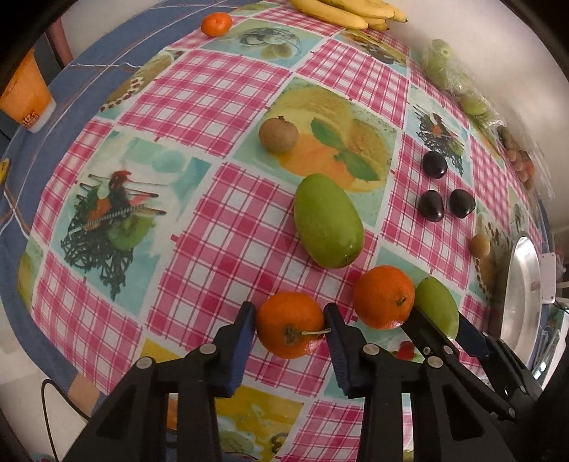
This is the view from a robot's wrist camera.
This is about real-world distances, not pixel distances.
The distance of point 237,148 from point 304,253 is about 3 inches.
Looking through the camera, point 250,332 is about 4 inches away.
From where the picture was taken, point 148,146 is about 5 inches away.
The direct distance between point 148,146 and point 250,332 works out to 6 inches.
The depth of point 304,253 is 5 inches.
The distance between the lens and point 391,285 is 4 inches.
